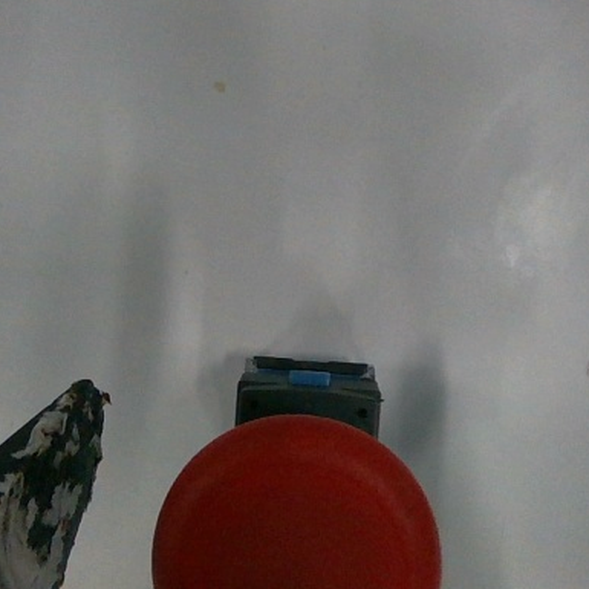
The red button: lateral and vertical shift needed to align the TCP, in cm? 1 cm left / 0 cm down
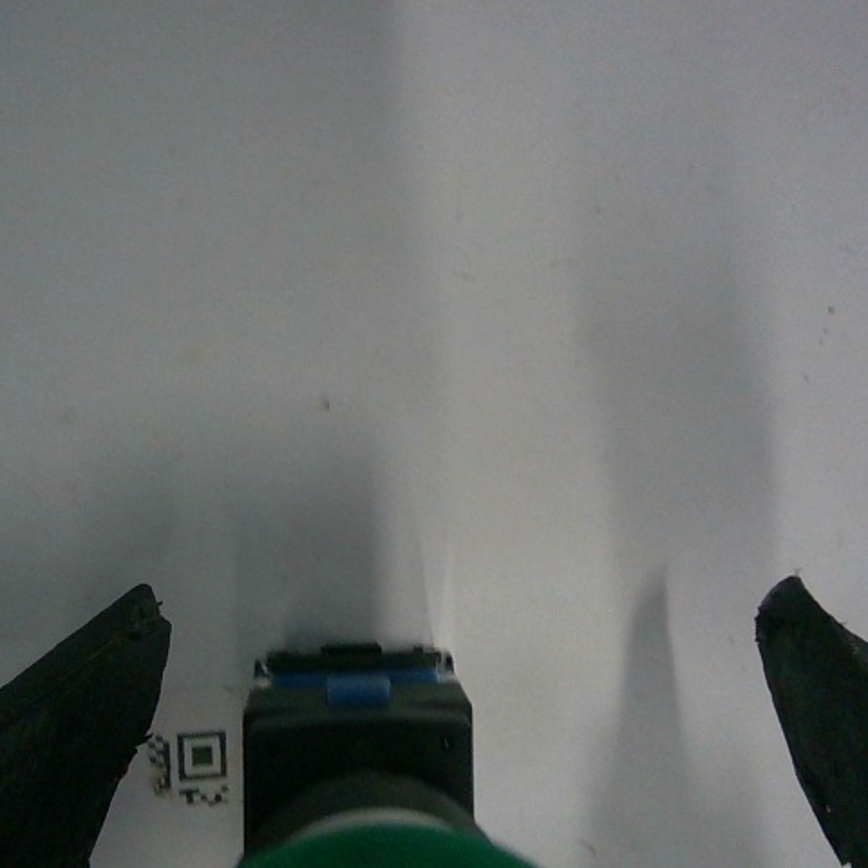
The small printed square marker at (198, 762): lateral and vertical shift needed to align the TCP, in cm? 4 cm left / 3 cm down
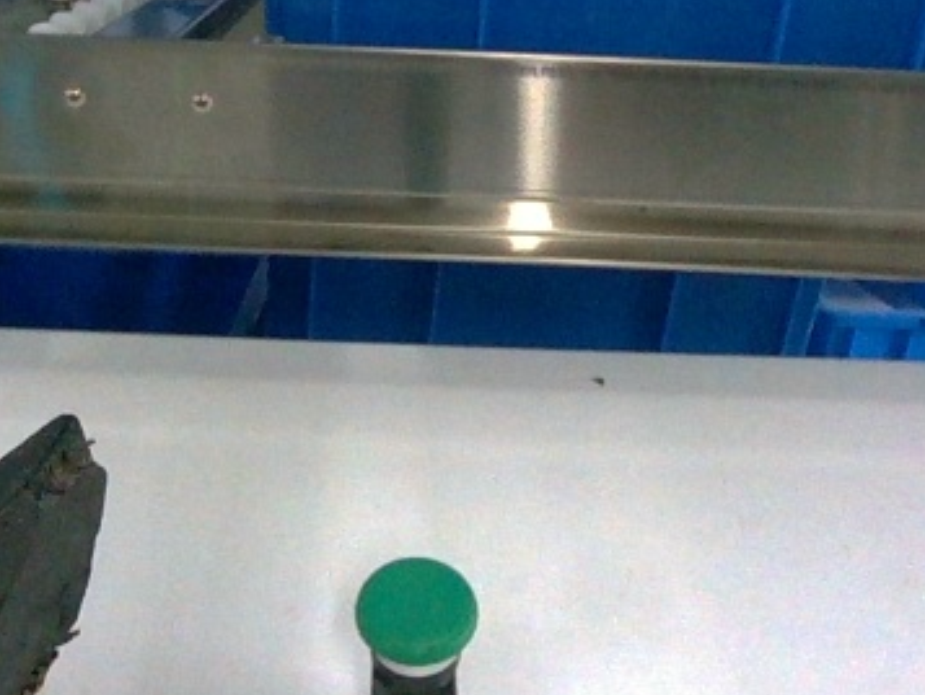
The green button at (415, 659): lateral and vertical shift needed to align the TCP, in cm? 1 cm left / 20 cm down
